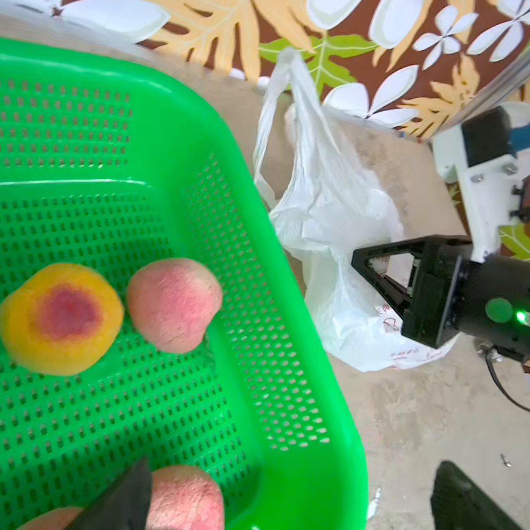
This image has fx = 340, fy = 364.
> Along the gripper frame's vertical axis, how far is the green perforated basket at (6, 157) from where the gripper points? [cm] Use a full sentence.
The vertical component of the green perforated basket at (6, 157)'s offset from the gripper axis, in the wrist image, is 5.8cm up.
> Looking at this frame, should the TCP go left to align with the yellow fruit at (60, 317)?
Yes
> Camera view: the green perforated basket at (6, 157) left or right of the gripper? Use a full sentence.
Relative to the end effector, the green perforated basket at (6, 157) falls on the left.
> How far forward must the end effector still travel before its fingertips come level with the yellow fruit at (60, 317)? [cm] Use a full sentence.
The along-axis distance from the fingertips to the yellow fruit at (60, 317) works out to 11.3cm.
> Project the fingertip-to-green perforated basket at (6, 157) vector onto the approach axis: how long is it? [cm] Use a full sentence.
In the gripper's forward direction, the gap from the tips to the green perforated basket at (6, 157) measures 21.0cm.
